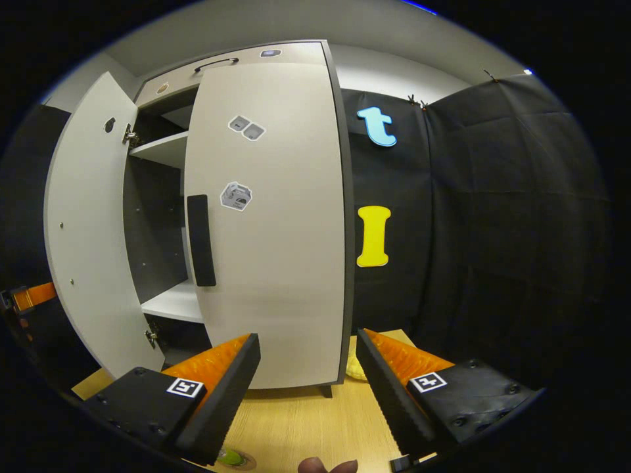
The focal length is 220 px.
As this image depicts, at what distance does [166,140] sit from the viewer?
351mm

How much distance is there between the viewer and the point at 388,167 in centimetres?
101.2

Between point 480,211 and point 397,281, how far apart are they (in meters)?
0.61

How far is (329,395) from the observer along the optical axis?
442 millimetres

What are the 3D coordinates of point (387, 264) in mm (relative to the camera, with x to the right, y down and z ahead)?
(385, 166, 1070)

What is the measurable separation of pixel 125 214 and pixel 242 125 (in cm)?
37.2

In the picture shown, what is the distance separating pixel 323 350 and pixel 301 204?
0.31 meters

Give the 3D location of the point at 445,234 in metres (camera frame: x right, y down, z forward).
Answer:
(0.699, -0.014, 0.975)

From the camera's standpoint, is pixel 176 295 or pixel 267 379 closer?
pixel 267 379

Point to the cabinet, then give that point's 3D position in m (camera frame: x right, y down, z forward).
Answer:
(168, 151), at (-0.375, -0.256, 0.407)

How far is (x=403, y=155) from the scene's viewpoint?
1018mm

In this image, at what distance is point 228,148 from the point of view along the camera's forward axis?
0.848ft

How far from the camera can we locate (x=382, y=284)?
3.546ft

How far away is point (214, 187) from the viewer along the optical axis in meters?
0.26

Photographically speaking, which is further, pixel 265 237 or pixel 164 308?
pixel 164 308

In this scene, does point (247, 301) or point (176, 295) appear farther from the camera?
point (176, 295)

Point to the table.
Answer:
(300,420)

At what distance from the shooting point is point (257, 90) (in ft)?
0.85

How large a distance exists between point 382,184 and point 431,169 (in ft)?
1.21
